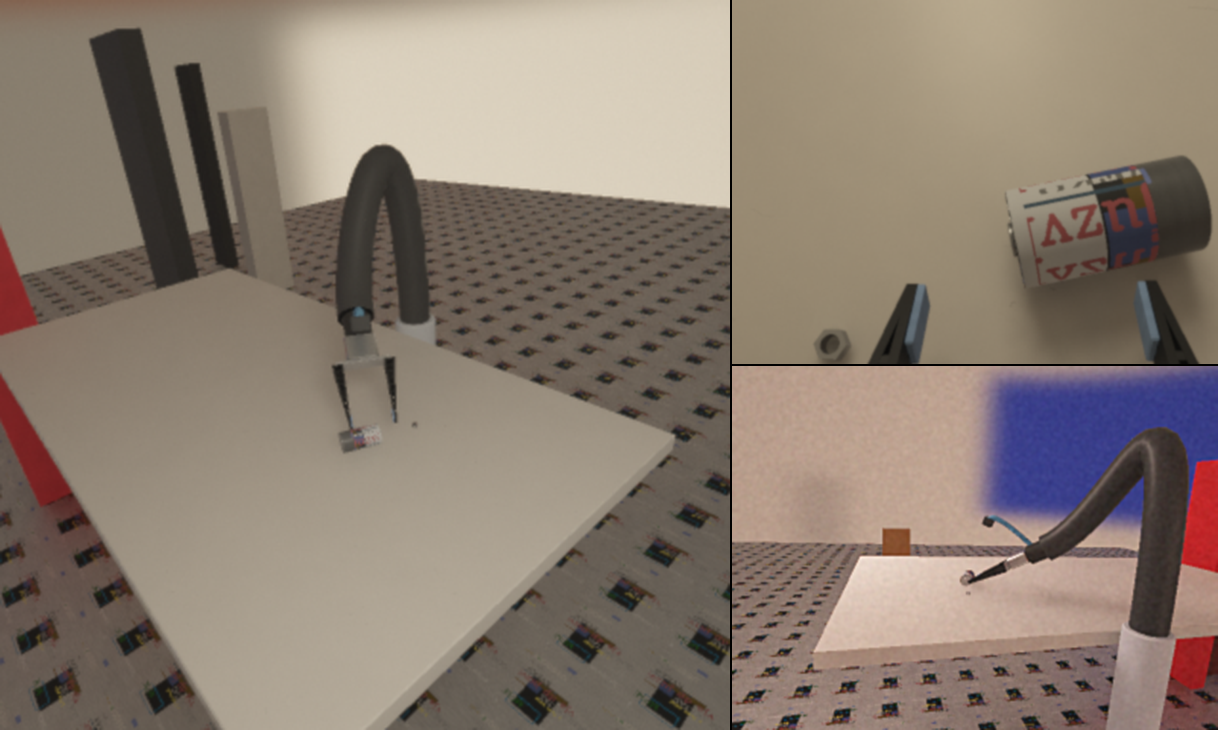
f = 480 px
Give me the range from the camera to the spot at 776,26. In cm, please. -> Approx. 23.1 centimetres.
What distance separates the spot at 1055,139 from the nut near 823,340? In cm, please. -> Approx. 11.1 centimetres.
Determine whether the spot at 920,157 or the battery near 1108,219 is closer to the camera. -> The battery near 1108,219.
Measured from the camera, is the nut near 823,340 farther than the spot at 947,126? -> No.
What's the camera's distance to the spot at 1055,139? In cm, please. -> Approx. 19.0 centimetres.
